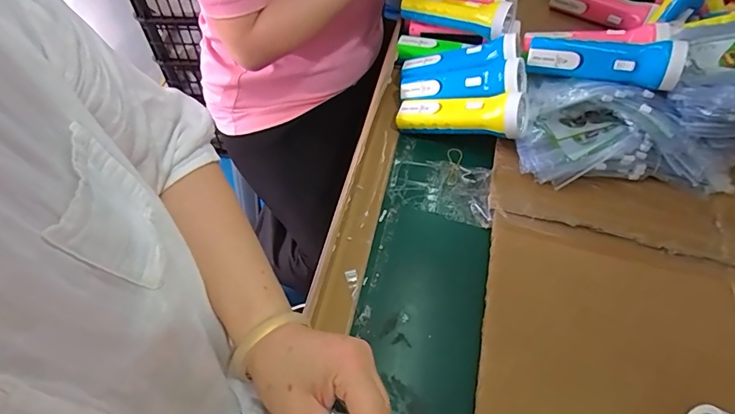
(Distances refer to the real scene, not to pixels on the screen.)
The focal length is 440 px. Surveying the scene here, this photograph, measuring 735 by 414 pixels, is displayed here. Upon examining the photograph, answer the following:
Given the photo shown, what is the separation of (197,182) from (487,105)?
0.349 metres

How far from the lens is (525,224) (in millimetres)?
505

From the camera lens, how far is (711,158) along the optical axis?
51.1cm

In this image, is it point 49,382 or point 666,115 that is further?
point 666,115

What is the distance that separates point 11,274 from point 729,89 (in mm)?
649

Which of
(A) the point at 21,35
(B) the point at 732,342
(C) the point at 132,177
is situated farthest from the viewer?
(B) the point at 732,342

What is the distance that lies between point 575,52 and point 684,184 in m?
0.203

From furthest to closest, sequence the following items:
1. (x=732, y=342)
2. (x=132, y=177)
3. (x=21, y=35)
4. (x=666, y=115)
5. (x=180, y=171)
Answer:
(x=666, y=115) > (x=732, y=342) > (x=180, y=171) > (x=132, y=177) > (x=21, y=35)

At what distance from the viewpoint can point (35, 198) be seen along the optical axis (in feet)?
0.698

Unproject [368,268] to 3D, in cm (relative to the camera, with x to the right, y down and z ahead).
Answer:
(0.1, 6.9, 48.8)

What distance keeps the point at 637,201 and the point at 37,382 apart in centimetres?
57.3

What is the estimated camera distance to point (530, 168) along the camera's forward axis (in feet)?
1.745

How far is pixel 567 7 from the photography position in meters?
0.744

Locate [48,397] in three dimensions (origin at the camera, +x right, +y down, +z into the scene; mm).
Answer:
(-146, 87, 197)

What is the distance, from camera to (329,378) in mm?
279

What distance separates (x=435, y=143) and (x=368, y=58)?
30.9 centimetres

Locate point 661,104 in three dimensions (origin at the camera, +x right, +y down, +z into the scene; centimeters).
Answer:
(33.9, -11.9, 51.3)

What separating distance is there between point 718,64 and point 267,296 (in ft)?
1.846

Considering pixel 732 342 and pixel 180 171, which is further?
pixel 732 342

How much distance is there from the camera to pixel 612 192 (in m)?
0.524

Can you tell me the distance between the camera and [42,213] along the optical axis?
21.4cm

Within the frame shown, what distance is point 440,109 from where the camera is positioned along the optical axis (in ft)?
1.863

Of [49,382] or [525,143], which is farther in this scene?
[525,143]
